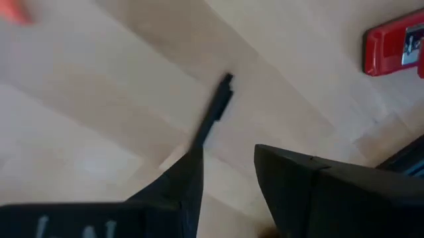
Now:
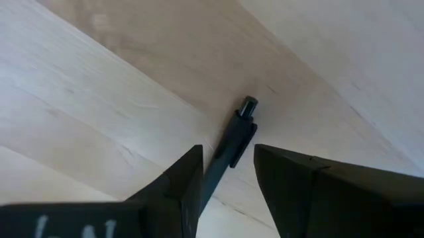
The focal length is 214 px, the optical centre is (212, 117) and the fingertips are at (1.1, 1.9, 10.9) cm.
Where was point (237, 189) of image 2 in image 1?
[221, 140]
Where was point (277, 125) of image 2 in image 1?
[245, 91]
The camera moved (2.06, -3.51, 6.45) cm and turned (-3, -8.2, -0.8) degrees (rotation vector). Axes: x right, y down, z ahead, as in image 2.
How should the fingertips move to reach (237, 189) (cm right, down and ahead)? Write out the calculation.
Same point in image 1: (221, 140)
Lens distortion: small
With the camera's turn undone = (221, 140) rotated by (3, 8.2, 0.8) degrees = (252, 129)
Parallax in y = 129 − 189 = -60 px
Pixels from centre = 129 − 117 = 12 px
Depth = (focal length × move down − pixels from centre × move ahead) ÷ parallax = (214 × (-3.51) − 12 × 6.45) ÷ (-60) = (-751.14 − 77.4) ÷ (-60) = -828.54 ÷ (-60) = 13.8 cm
Right of the camera = (x − centre x) × depth ÷ focal length = (237 − 212) × 13.8 ÷ 214 = 1.6 cm
Down from the camera = (y − centre y) × depth ÷ focal length = (189 − 117) × 13.8 ÷ 214 = 4.6 cm
Offset = (right, down, depth) − fingertips = (1.6, 4.6, 13.8) − (1.1, 1.9, 10.9) = (0.5, 2.7, 2.9) cm
If I closed now, would that point be between the fingertips? no
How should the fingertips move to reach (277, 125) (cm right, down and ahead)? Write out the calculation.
Same point in image 1: (245, 91)
Lens distortion: small
With the camera's turn undone = (245, 91) rotated by (3, 8.2, 0.8) degrees = (278, 79)
Parallax in y = 79 − 125 = -46 px
Pixels from centre = 79 − 117 = -38 px
Depth = (focal length × move down − pixels from centre × move ahead) ÷ parallax = (214 × (-3.51) − (-38) × 6.45) ÷ (-46) = (-751.14 − (-245.1)) ÷ (-46) = -506.04 ÷ (-46) = 11.0 cm
Right of the camera = (x − centre x) × depth ÷ focal length = (277 − 212) × 11.0 ÷ 214 = 3.3 cm
Down from the camera = (y − centre y) × depth ÷ focal length = (125 − 117) × 11.0 ÷ 214 = 0.4 cm
Offset = (right, down, depth) − fingertips = (3.3, 0.4, 11.0) − (1.1, 1.9, 10.9) = (2.2, -1.5, 0.1) cm
If I closed now, would that point be between the fingertips? maybe
